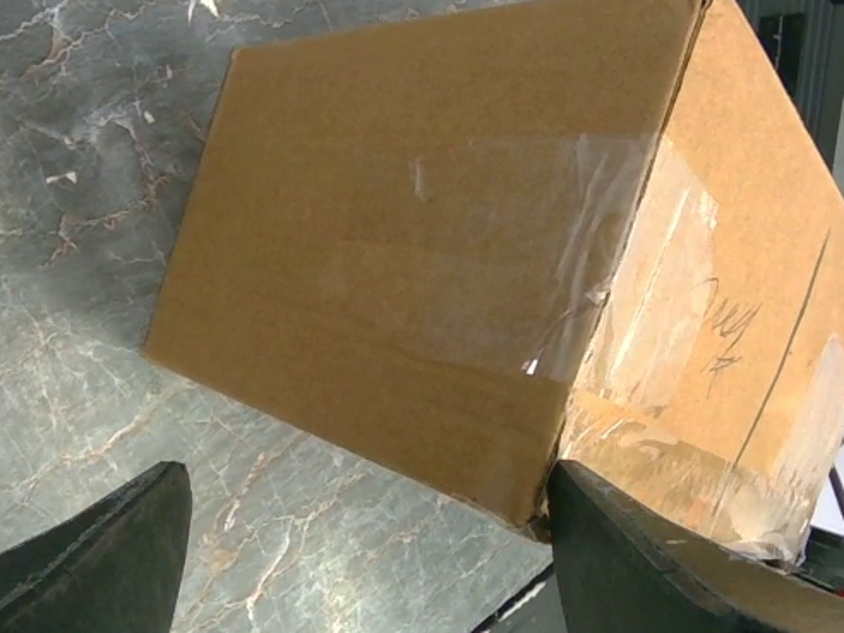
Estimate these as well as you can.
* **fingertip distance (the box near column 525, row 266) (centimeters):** 5
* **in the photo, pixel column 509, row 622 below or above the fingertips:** below
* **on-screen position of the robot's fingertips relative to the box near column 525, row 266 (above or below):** below
